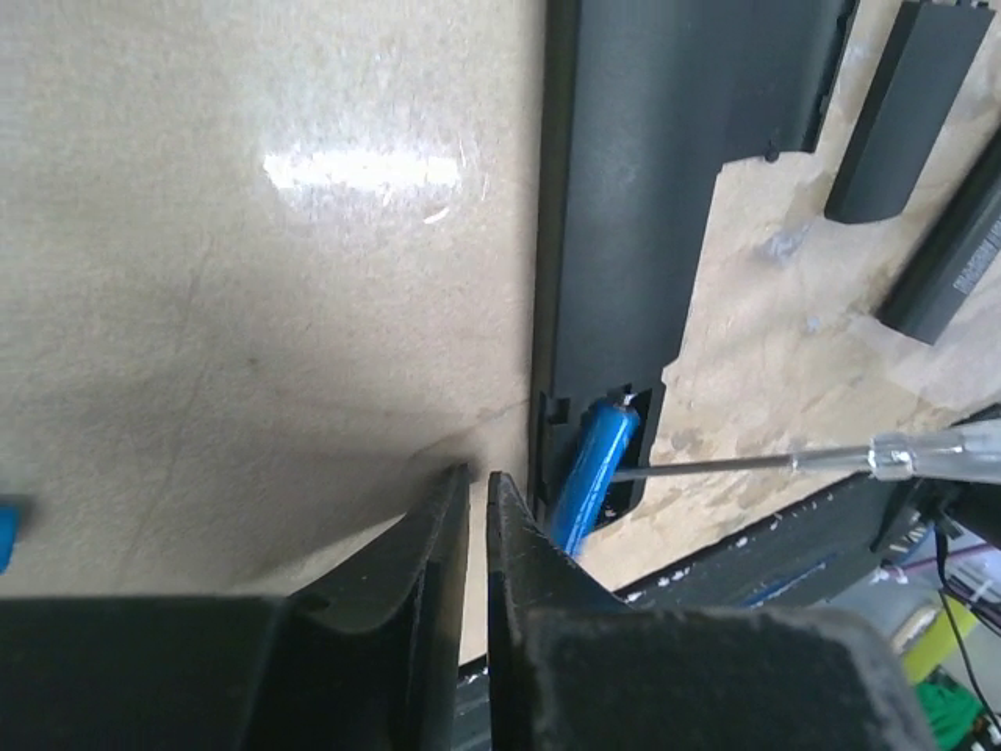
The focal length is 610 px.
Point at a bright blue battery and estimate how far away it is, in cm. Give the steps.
Pixel: (610, 431)
Opposite edges: (571, 468), (609, 485)
Span in the image = √((609 − 571)² + (485 − 468)²) = 42 px
Real span ≈ 1.0 cm
Depth = focal length × real span / span in the image = 610 × 1.0 / 42 = 14.5 cm
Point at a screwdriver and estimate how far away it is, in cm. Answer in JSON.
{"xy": [964, 452], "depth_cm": 11.8}
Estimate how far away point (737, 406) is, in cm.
21.1
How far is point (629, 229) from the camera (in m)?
0.126
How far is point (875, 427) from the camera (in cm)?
30.6
